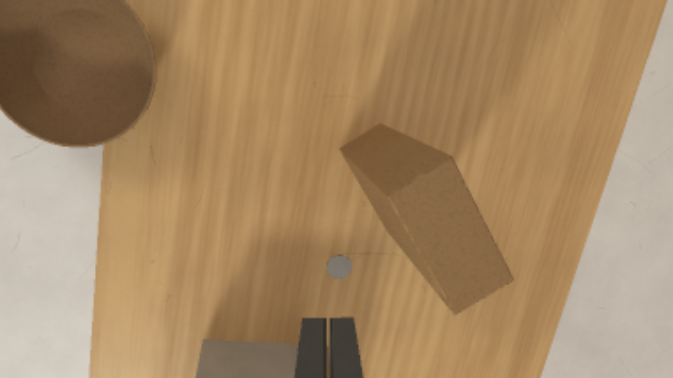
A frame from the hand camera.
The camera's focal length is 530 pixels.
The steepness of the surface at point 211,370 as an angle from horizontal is 90°.
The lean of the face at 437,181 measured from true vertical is 89°.
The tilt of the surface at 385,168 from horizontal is 90°.
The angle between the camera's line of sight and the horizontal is 75°.
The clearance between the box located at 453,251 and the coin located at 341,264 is 34 millimetres.
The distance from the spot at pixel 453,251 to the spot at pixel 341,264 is 152 millimetres.
